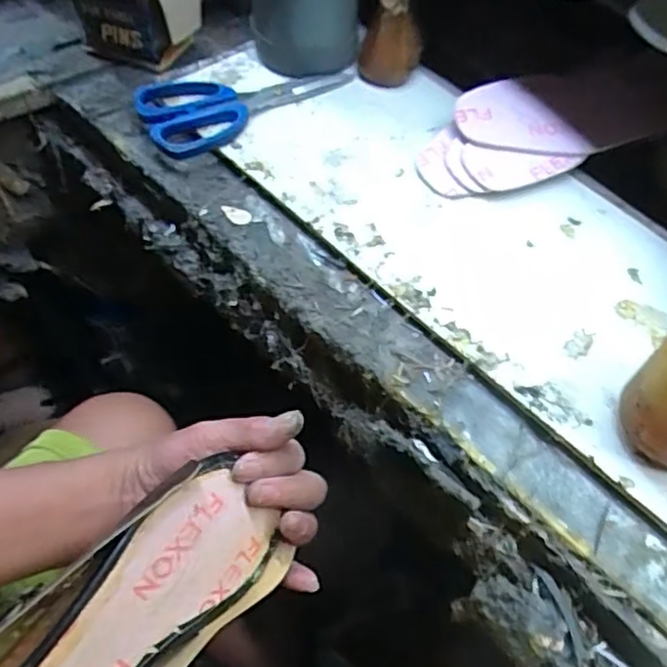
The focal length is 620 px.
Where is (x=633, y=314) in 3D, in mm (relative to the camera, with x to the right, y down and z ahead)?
(217, -14, 426)

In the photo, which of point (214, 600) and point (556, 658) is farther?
point (214, 600)

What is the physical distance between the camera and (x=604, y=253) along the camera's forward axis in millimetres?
458

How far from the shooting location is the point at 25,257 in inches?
26.56

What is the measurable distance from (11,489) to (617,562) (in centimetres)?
37.9

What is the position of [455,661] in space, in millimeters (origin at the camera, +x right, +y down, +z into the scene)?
(165, 437, 806)

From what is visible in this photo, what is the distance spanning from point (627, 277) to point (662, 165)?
0.385 feet

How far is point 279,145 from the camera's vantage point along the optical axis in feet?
1.687

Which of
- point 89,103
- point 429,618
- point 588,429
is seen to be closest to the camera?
point 588,429

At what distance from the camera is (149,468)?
1.393 feet

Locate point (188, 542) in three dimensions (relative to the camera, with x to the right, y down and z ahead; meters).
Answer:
(-0.082, 0.123, 0.377)

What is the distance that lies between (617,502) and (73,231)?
22.35 inches

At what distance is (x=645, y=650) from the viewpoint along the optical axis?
0.327 m

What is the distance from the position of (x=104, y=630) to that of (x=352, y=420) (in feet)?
0.617

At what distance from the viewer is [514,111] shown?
49.2 cm

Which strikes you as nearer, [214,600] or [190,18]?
[214,600]

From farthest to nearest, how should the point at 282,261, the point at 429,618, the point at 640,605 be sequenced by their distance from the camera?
1. the point at 429,618
2. the point at 282,261
3. the point at 640,605

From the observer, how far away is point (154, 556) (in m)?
0.365

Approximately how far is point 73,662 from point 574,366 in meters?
0.336

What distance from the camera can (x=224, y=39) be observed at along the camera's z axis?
0.596 m

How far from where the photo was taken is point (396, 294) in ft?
1.434

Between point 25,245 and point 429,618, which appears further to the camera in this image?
point 429,618

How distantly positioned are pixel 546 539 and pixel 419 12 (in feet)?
1.496
